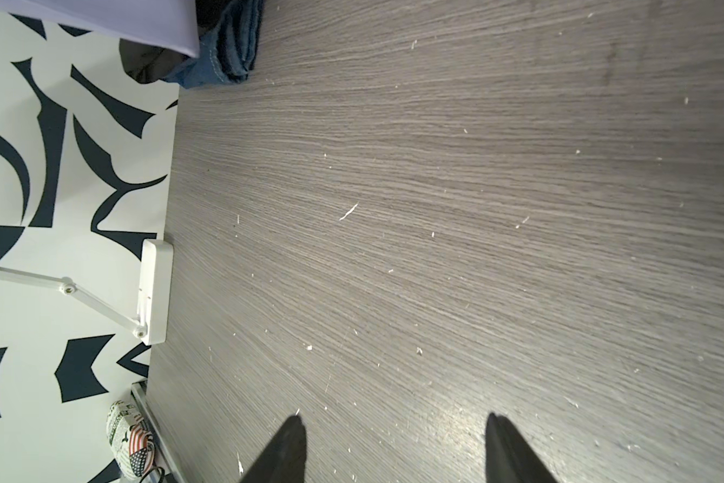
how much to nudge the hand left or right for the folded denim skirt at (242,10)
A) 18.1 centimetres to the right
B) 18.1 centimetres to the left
B
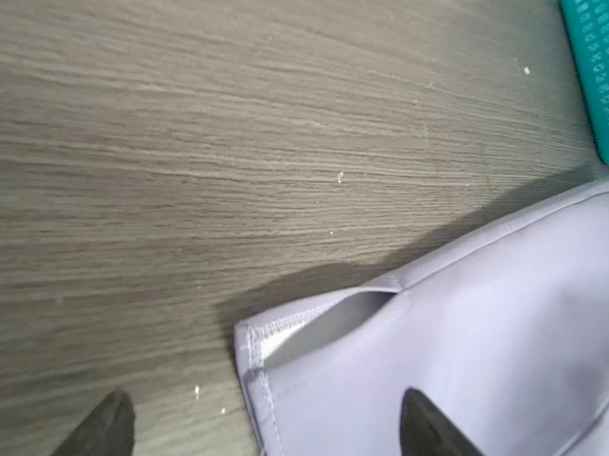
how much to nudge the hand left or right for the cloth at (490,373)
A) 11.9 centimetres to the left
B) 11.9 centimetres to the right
B
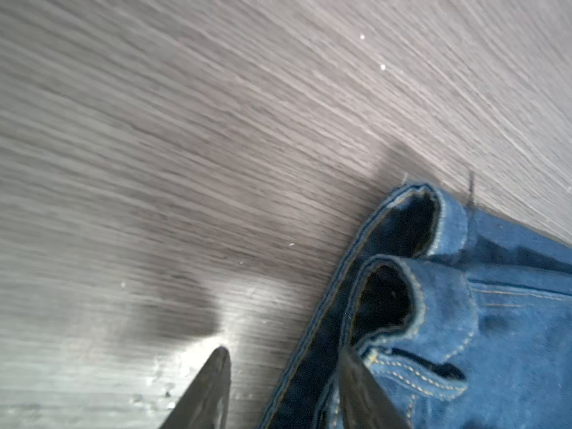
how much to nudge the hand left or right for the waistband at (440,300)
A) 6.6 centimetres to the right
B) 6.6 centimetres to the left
A
